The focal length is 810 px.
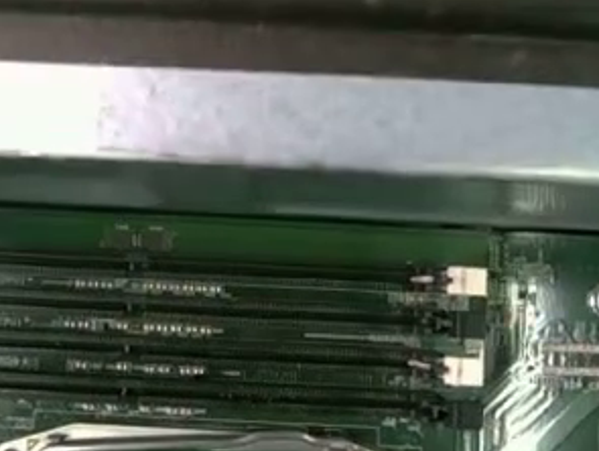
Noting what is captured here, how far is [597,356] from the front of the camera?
0.208 m

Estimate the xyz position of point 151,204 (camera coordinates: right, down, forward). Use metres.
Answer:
(-0.036, -0.005, 0.195)

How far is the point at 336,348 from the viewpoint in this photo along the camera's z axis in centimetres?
20.0

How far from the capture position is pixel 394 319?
7.93 inches

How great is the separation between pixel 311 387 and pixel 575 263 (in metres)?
0.074

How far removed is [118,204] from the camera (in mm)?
198

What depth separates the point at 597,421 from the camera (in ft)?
0.679

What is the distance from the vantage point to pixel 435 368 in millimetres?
195

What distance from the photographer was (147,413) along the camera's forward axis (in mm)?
197

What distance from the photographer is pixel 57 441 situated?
0.192 metres

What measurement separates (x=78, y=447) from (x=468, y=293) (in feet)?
0.328

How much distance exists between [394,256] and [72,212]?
0.263 ft

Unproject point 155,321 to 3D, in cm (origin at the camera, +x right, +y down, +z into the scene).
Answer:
(-3.6, 2.4, 19.8)

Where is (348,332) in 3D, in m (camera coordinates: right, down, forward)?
(0.012, 0.026, 0.201)

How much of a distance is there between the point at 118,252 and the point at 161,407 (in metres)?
0.040

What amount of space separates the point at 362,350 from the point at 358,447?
0.024m

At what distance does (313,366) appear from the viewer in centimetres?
20.0
